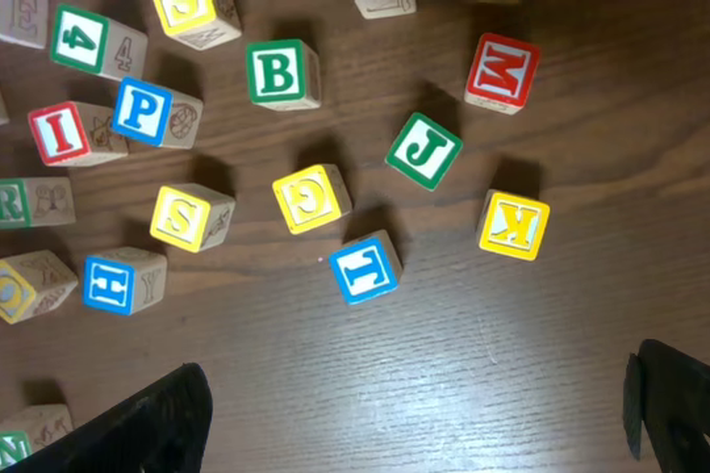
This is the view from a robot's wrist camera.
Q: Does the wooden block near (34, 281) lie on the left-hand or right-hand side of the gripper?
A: With respect to the fingers, the wooden block near (34, 281) is located on the left.
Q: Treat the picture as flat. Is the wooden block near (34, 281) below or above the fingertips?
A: In the picture, the wooden block near (34, 281) is above the fingertips.
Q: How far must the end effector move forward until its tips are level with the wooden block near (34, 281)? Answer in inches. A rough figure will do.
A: Along where the gripper points, the separation between its tips and the wooden block near (34, 281) is 6 inches.
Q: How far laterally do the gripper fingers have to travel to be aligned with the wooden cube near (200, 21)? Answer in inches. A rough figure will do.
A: The lateral offset of the wooden cube near (200, 21) from the gripper fingertips is 4 inches to the left.
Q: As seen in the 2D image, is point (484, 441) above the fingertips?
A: No.
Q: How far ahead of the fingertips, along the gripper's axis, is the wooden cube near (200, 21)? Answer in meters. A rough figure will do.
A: The along-axis distance from the fingertips to the wooden cube near (200, 21) works out to 0.17 meters.
